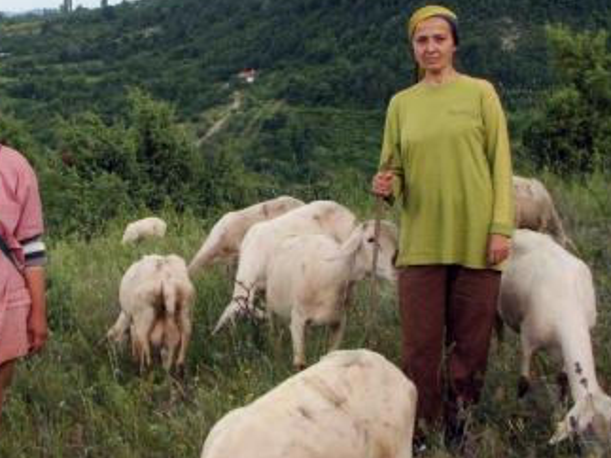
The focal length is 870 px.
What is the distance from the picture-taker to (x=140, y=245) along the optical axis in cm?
1134

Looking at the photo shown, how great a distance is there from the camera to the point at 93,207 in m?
17.5

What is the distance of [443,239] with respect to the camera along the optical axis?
4419 millimetres

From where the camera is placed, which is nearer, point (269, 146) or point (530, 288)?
point (530, 288)

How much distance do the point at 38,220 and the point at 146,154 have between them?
57.6ft

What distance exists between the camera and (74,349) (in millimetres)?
6662

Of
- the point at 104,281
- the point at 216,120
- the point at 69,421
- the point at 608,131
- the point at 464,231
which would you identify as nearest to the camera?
the point at 464,231

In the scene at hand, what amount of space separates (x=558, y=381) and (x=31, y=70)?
6845cm

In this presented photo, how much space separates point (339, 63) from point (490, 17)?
9.43m

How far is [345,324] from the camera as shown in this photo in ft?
19.4

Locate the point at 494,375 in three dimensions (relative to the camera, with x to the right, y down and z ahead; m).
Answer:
(1.13, 0.89, 5.41)

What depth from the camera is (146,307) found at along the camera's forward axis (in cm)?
609

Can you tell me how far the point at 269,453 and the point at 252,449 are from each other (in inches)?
2.4

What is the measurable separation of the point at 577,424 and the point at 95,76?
65.9 metres

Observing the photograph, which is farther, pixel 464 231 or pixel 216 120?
pixel 216 120

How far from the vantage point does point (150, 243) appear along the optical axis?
1133 cm

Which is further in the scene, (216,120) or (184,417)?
(216,120)

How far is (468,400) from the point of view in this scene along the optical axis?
461cm

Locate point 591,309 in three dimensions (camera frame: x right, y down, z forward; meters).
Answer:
(1.56, 0.44, 4.95)

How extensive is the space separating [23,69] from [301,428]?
234ft

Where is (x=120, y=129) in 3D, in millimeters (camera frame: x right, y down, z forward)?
(-4693, -2504, 21464)

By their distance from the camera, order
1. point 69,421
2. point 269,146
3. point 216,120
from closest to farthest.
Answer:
point 69,421, point 269,146, point 216,120

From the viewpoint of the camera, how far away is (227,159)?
74.0 feet
